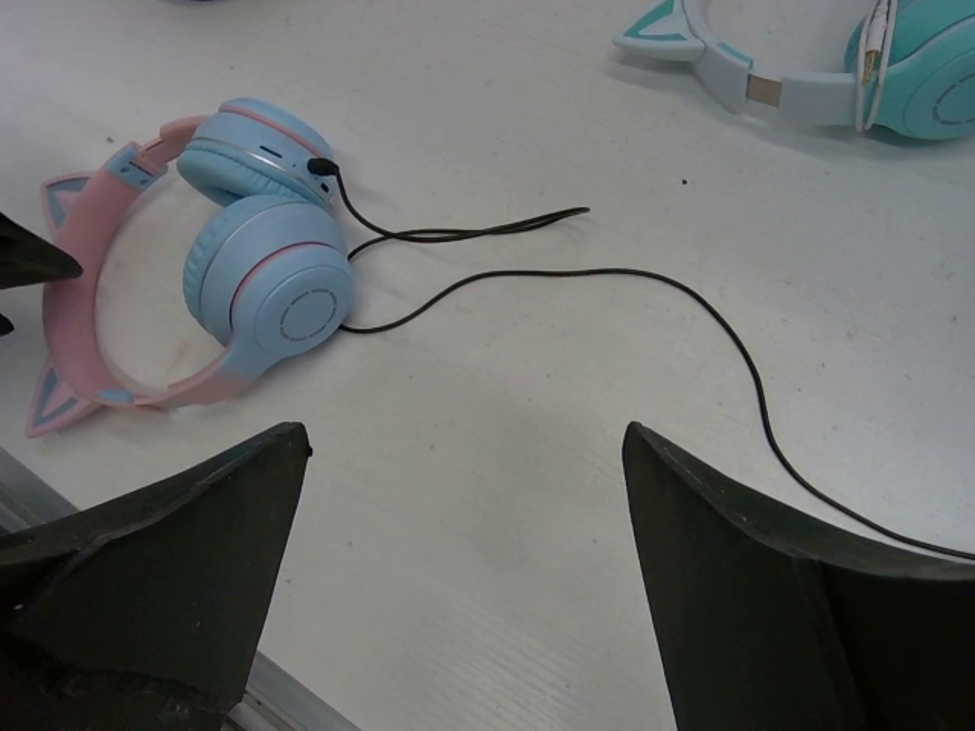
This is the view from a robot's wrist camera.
(1) In centimeters, what are the coordinates of the pink cat ear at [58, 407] in a camera-aligned frame (x right, y down, z forward) whose origin is the gripper's fingertip point?
Solution: (-24.2, 0.2, 19.1)
(2) from the fingertips to the teal headset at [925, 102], what's the x, y, z offset in centimeters? axes are x right, y down, z forward.
Solution: (21.1, -14.4, 12.7)
